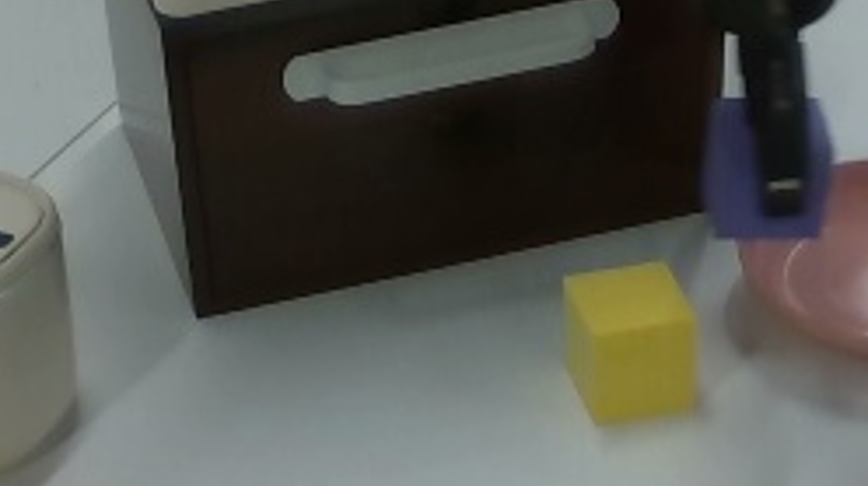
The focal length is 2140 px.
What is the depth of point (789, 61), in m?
1.131
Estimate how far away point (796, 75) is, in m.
1.130
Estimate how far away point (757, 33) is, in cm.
112.3
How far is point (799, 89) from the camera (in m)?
1.148
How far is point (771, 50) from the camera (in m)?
1.127
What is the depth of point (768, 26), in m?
1.119
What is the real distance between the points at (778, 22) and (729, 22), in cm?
2.6
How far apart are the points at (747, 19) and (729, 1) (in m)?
0.013
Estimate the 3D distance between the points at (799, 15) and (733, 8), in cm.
3.4
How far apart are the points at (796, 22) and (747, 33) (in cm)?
2.6
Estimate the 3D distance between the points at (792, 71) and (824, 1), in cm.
4.0
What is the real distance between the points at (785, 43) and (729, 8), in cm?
3.5
